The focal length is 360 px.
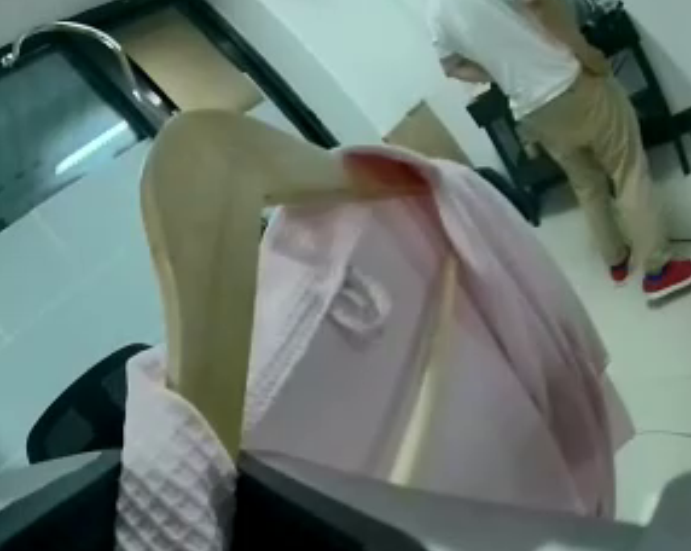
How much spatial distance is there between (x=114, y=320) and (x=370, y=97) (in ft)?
6.224

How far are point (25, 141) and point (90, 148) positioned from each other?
0.319 metres

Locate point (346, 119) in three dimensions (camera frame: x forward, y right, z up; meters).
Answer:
(2.177, 0.048, 0.918)

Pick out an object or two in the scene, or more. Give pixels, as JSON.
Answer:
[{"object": "hanger", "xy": [201, 247]}]

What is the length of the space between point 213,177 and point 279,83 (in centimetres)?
234.0

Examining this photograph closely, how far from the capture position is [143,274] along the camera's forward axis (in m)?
1.412

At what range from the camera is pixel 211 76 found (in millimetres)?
1844

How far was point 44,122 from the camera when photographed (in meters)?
1.230

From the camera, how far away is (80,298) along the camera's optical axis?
47.39 inches

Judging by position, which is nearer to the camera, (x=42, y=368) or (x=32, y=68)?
(x=42, y=368)

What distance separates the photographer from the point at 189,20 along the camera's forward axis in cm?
184.9

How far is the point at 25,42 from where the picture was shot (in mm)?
1139

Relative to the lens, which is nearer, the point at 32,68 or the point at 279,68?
the point at 32,68

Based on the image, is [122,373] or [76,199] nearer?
[122,373]

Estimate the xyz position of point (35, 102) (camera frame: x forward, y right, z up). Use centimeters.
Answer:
(120.8, -138.4, 88.6)

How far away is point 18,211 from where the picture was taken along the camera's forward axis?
1.093 meters

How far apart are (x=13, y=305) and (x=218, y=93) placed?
1.562 metres

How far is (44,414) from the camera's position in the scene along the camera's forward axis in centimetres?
43.0
